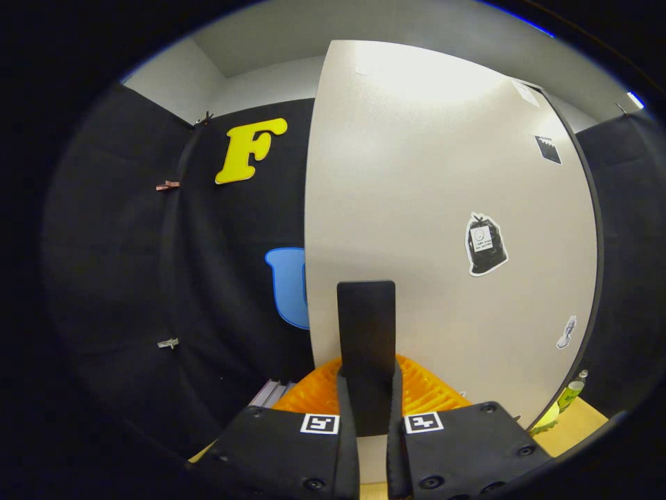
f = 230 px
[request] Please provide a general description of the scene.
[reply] A gripper with orange fingers and two square printed markers is positioned before a large pale panel that bears several black-and-white stickers. Dark hangings surround the area, with a yellow letter F and a blue letter-like shape displayed on the left. A bottle with a green and yellow appearance stands near the lower right.
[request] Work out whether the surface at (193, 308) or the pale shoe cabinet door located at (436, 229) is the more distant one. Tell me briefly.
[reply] The surface at (193, 308), by depth.
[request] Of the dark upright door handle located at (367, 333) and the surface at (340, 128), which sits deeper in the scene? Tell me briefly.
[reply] Probably the surface at (340, 128).
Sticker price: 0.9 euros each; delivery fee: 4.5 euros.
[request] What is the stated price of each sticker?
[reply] 0.9 euros
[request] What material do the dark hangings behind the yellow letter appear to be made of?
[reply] They appear to be made of black fabric.
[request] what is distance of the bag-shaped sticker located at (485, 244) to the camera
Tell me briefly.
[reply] Roughly 16.6 centimetres from the viewpoint.
